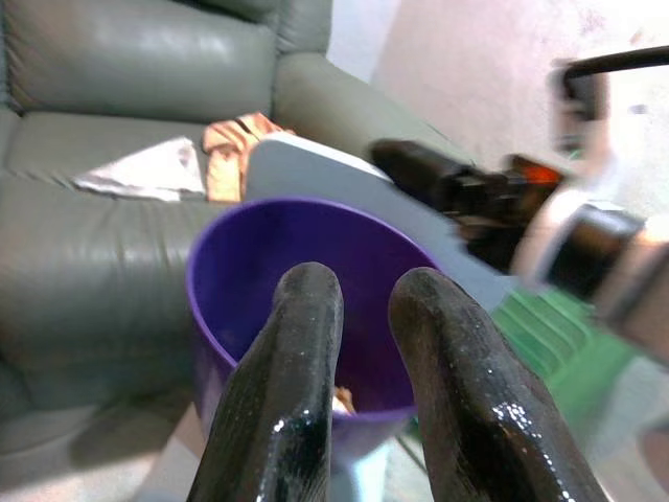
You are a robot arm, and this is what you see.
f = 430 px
Q1. Of the surface at (244, 112) and the surface at (22, 436), which is a longer way from the camera? Reply in plain English.
A1. Seen from the camera, of the surface at (244, 112) and the surface at (22, 436) the further one is the surface at (244, 112).

Q2. Checking: how far is the surface at (523, 28) from my camera right now? In centimetres, please. Roughly is fine. Reply in plain English.
A2. The surface at (523, 28) appears at a camera distance of 109 cm.

Q3. Am I right that the surface at (125, 325) is closer to the camera than the surface at (167, 111), or not? Yes or no?
A3. yes

Q4. From where the camera stands, is the surface at (131, 486) or the surface at (319, 42) closer? Reply in plain English.
A4. Between the surface at (131, 486) and the surface at (319, 42), the one that comes first in depth is the surface at (131, 486).

